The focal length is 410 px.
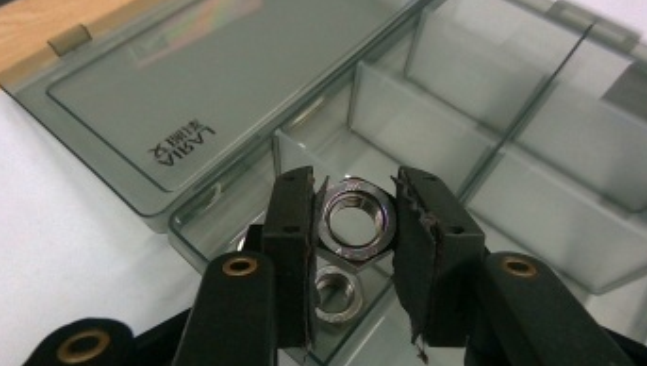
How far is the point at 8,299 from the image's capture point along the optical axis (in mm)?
149

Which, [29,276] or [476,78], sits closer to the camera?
[29,276]

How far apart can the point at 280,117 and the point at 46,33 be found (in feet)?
0.665

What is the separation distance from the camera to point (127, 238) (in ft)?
0.539

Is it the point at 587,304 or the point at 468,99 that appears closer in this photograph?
the point at 587,304

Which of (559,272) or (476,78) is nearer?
(559,272)

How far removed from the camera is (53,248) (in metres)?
0.160

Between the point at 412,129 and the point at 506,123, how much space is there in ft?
0.186

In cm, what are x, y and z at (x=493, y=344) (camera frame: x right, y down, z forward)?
(2.8, 2.7, 6.8)

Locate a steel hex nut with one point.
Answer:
(351, 219)

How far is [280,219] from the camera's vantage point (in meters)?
0.080

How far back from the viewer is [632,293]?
16.4 cm

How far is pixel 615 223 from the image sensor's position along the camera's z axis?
5.28 inches

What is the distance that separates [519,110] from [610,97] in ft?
0.185

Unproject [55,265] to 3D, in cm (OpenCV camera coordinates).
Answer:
(-10.5, 3.2, 15.7)

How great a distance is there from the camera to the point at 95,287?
0.153 metres

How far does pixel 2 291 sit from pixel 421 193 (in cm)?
16.0

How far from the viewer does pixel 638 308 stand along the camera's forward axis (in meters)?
0.161
